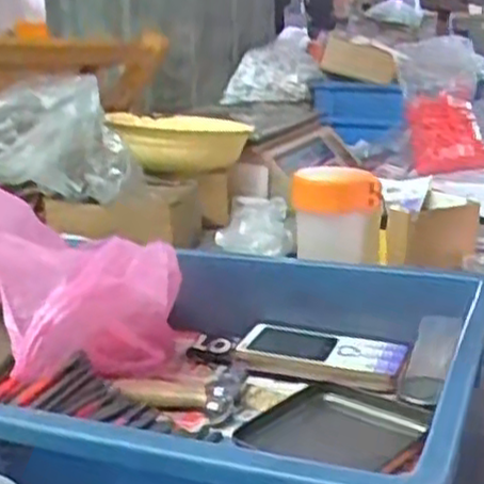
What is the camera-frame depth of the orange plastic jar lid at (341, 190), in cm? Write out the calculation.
Edge pixels: (290, 191), (381, 191)
Actual size across the view ≈ 8.0 cm
Apparent size = 381 − 290 = 91 px
Focal length ≈ 790 px
Distance from the camera = focal length × actual size / apparent size = 790 × 8.0 / 91 = 69.5 cm
